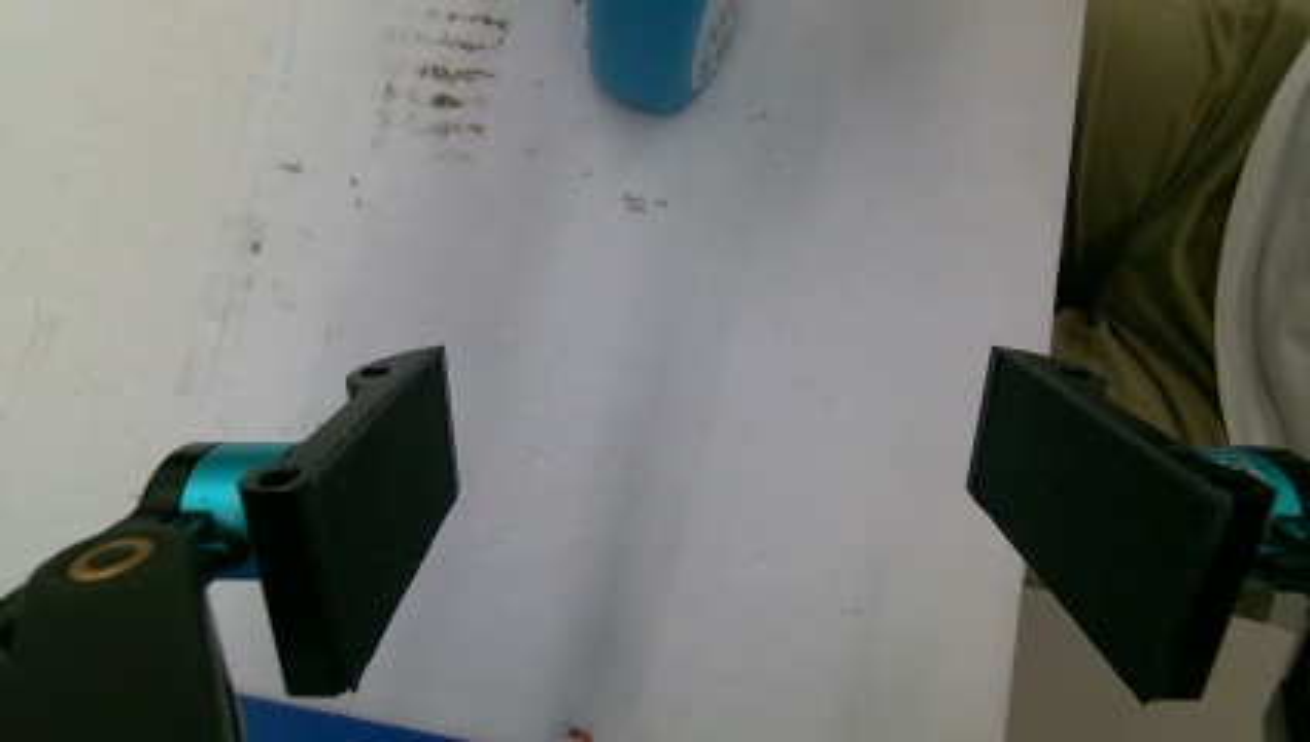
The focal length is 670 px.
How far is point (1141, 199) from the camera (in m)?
0.412
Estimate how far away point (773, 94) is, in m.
0.257
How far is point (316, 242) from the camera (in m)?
0.241
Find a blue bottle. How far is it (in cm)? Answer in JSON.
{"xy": [656, 38], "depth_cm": 20.6}
